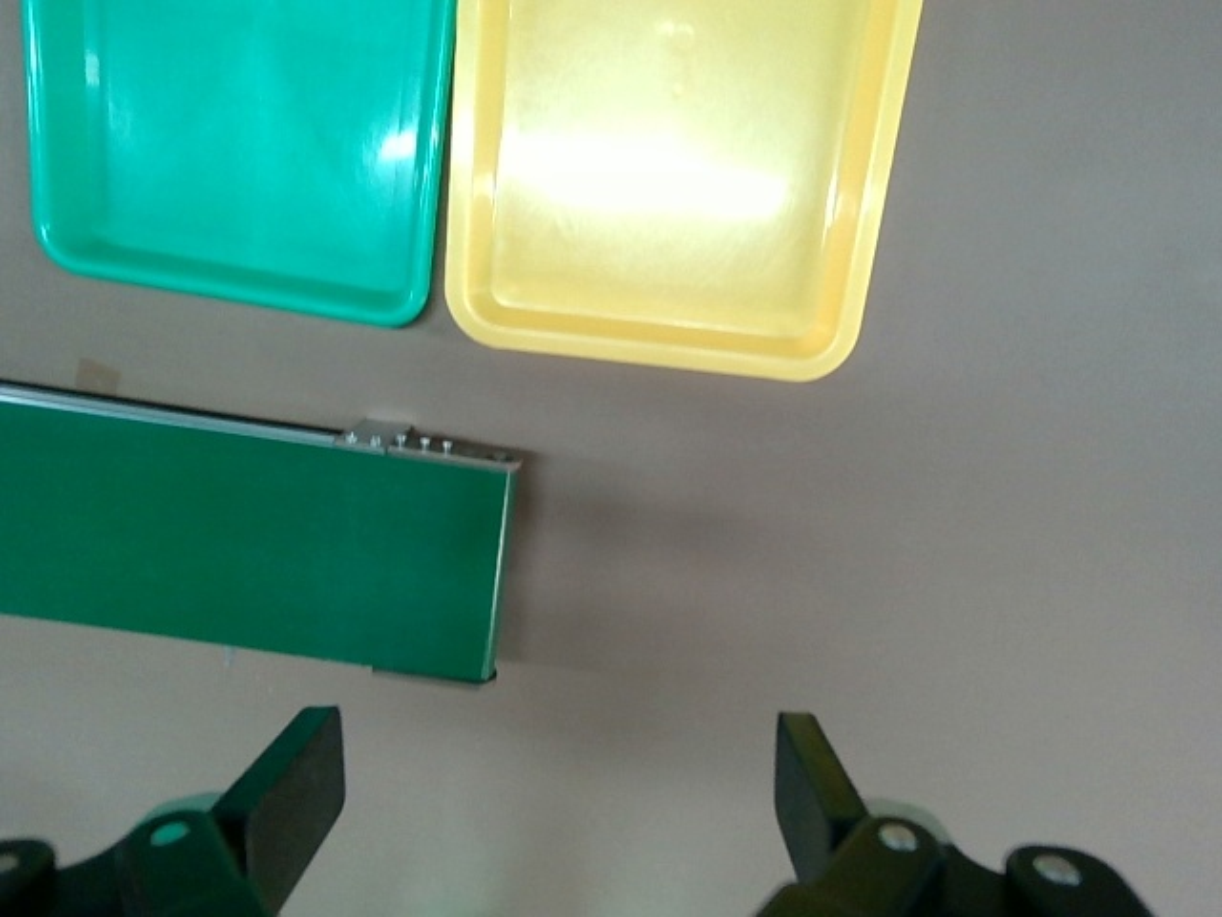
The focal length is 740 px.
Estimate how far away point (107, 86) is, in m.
0.46
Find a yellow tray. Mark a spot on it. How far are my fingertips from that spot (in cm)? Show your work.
Where the fingertips would meet: pixel (567, 731), depth ≈ 16.4 cm
Yellow tray: pixel (673, 163), depth ≈ 46.8 cm
Ahead = object depth - fingertip depth = 46.8 - 16.4 = 30.4 cm
Right of the fingertips ≈ 4.7 cm
Down from the fingertips ≈ -24.9 cm
Total distance = sqrt(ahead^2 + right^2 + down^2) = sqrt(30.4^2 + 4.7^2 + (-24.9)^2) = 39.6 cm
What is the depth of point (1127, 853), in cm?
60.5
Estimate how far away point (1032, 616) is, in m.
0.55
